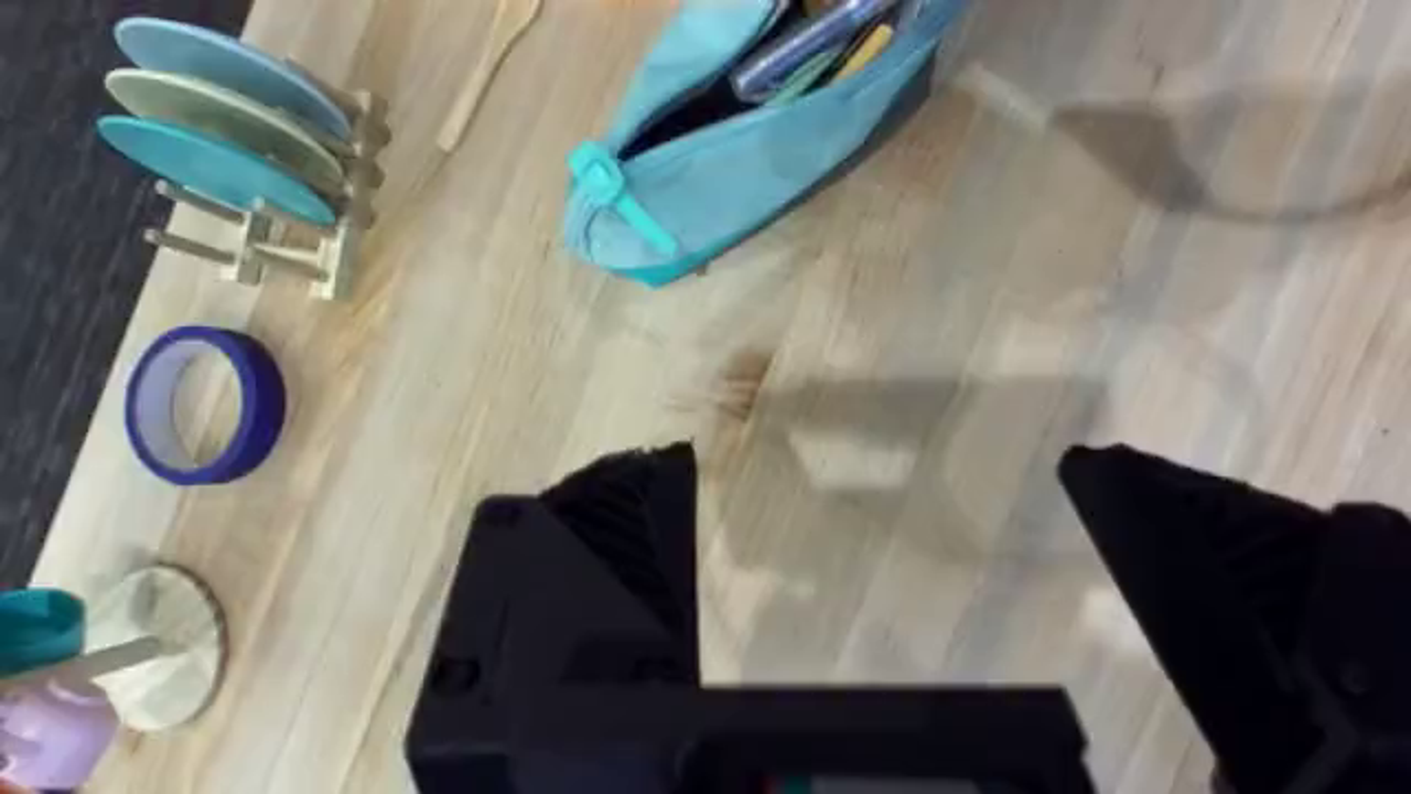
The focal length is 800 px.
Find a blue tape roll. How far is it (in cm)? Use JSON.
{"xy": [192, 340], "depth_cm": 48.9}
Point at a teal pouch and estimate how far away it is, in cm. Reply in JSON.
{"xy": [673, 197], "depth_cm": 36.7}
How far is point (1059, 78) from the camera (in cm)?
39.9
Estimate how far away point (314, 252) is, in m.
0.491
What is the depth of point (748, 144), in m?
0.351
